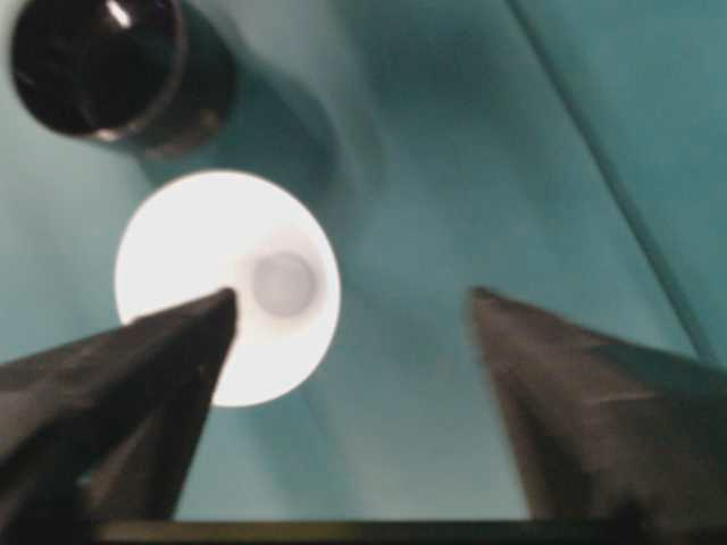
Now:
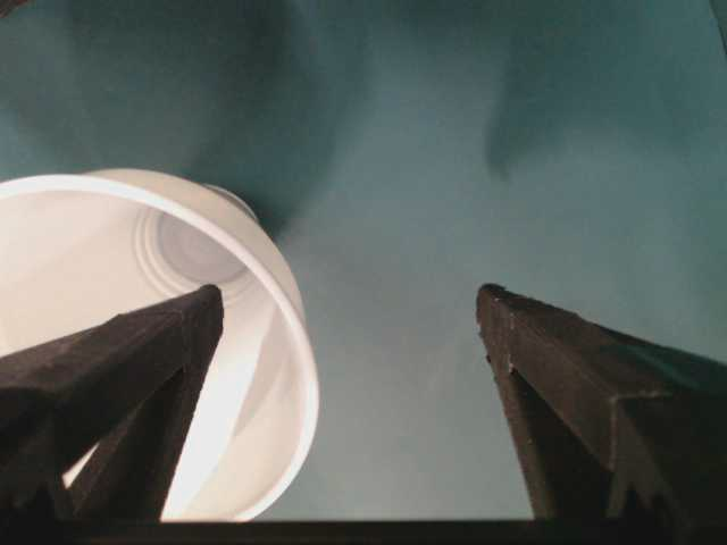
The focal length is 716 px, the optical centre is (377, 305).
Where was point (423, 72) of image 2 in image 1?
[414, 173]
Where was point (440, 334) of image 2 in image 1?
[436, 347]
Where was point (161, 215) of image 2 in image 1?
[255, 268]
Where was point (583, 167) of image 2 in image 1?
[519, 226]
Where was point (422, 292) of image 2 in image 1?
[421, 316]
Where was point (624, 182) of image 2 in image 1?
[547, 234]
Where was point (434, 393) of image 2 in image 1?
[435, 394]
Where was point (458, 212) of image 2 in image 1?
[442, 259]
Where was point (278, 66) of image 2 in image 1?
[330, 174]
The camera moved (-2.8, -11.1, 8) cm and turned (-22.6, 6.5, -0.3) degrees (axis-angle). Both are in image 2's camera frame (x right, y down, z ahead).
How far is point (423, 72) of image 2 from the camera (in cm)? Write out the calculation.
Same point in image 1: (414, 173)
Lens distortion: small
With the camera's turn undone = (414, 173) rotated by (22.6, -6.5, 0.3) degrees = (333, -161)
Shift in y = -161 - 72 = -233 px
Pixels from centre = -161 - 305 = -466 px
Depth = (focal length * move down - pixels from centre * move ahead) / shift = (716 * (-11.1) - (-466) * 8) / (-233) = (-7947.6 - (-3728)) / (-233) = -4219.6 / (-233) = 18.1 cm
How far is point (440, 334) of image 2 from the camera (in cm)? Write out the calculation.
Same point in image 1: (436, 347)
Lens distortion: small
With the camera's turn undone = (436, 347) rotated by (22.6, -6.5, 0.3) degrees = (355, 55)
Shift in y = 55 - 334 = -279 px
Pixels from centre = 55 - 305 = -250 px
Depth = (focal length * move down - pixels from centre * move ahead) / shift = (716 * (-11.1) - (-250) * 8) / (-279) = (-7947.6 - (-2000)) / (-279) = -5947.6 / (-279) = 21.3 cm
